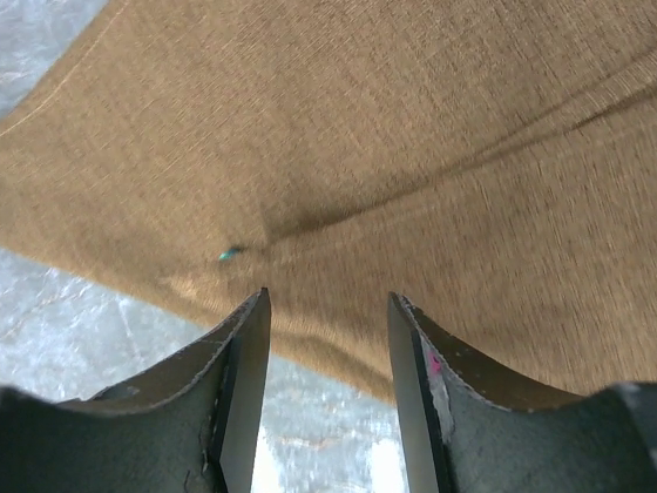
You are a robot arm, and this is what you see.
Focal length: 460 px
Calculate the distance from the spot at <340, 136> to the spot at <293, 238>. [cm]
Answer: 5.2
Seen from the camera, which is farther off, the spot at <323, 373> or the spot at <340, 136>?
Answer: spot at <323, 373>
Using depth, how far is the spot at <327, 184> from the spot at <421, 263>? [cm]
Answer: 5.2
